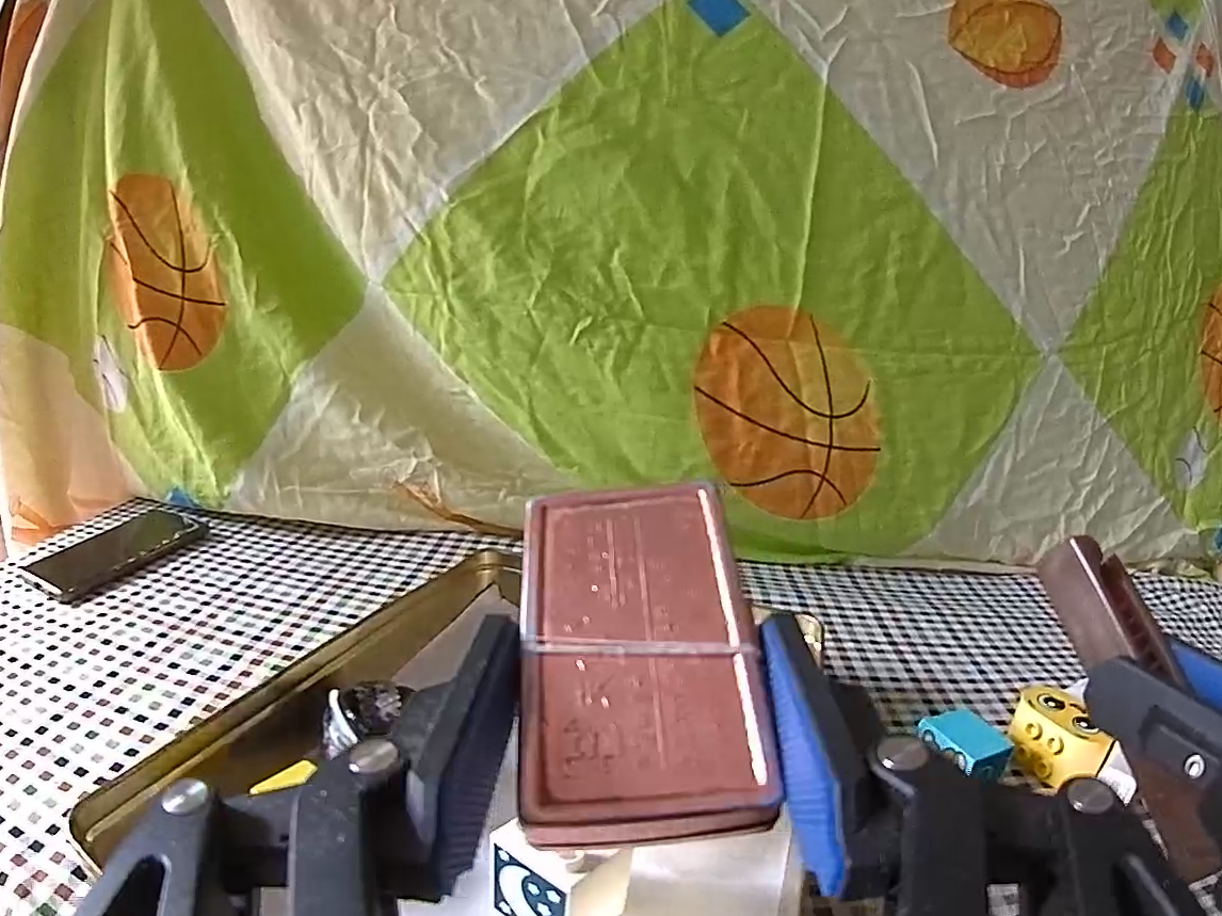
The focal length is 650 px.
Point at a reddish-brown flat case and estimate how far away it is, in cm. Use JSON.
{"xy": [641, 665], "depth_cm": 10.9}
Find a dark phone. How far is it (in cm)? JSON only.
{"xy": [113, 553], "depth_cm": 35.9}
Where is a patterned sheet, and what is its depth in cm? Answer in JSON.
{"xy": [657, 186], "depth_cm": 43.0}
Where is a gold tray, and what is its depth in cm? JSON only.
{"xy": [273, 703], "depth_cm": 21.1}
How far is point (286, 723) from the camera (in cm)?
21.7
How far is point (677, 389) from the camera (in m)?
0.468
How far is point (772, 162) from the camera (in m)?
0.433
